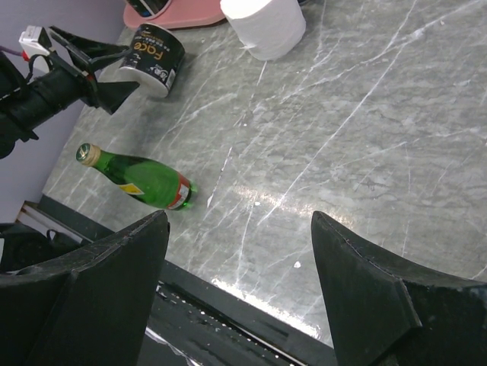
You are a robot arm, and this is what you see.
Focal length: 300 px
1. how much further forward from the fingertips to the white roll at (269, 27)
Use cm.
40 cm
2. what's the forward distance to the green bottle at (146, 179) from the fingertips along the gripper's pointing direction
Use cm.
19 cm
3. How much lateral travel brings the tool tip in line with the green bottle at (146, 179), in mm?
Left 144 mm
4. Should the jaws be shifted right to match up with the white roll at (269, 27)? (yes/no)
Yes
